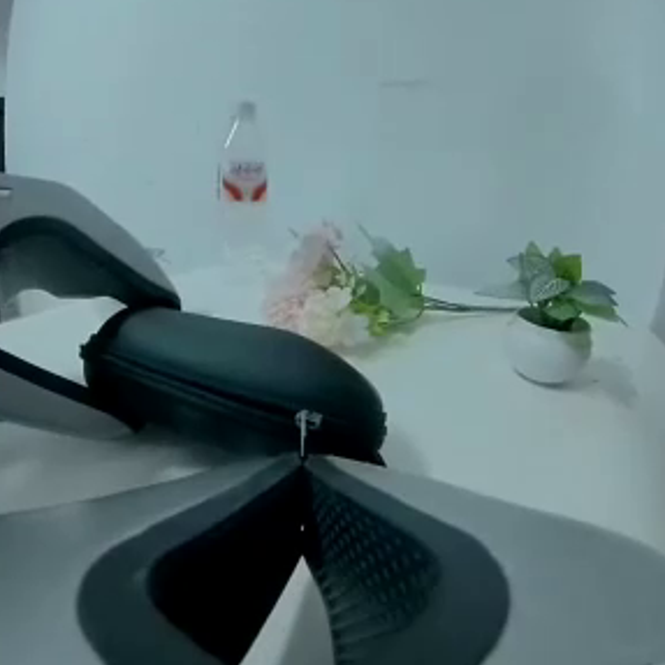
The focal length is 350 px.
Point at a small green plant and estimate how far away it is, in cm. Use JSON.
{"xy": [552, 288], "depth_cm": 19.2}
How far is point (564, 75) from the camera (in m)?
0.390
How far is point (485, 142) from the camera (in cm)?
47.3
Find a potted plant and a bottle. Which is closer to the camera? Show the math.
Potted plant: pixel (547, 341), depth ≈ 19.5 cm
Bottle: pixel (244, 161), depth ≈ 38.5 cm
Compare the depths: 19.5 < 38.5
Answer: potted plant
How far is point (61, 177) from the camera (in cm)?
108.8
